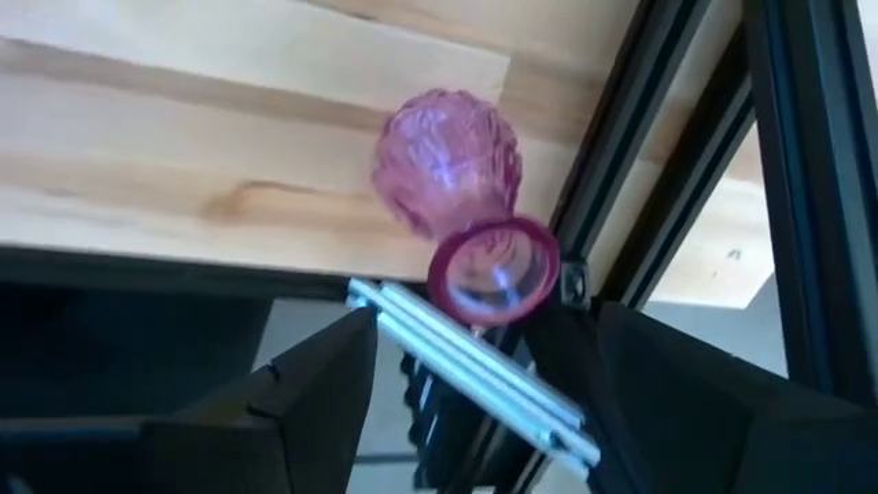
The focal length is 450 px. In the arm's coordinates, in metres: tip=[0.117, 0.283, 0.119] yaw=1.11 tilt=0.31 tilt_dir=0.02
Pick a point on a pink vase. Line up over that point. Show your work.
Pink vase: pixel (446, 165)
Going straight down, the gripper lands at: (472, 263)
Offset right in the image ≈ -0.003 m
Offset up in the image ≈ 0.015 m
Image right, in the arm's axes = (cos(yaw), sin(yaw)) = (cos(1.11), sin(1.11)) = (0.445, 0.896)
Image up, in the arm's axes = (-sin(yaw), cos(yaw)) = (-0.896, 0.445)
Move = offset right × image right + offset up × image up = -0.003 × (0.445, 0.896) + 0.015 × (-0.896, 0.445) = (-0.015, 0.004) m
Goal = tip + move = (0.117, 0.283) + (-0.015, 0.004) = (0.102, 0.287) m
Distance to move = √((-0.015)² + 0.004²) = 0.016 m
Already lined up (within 0.02 m)? 0.016 < 0.02, so yes
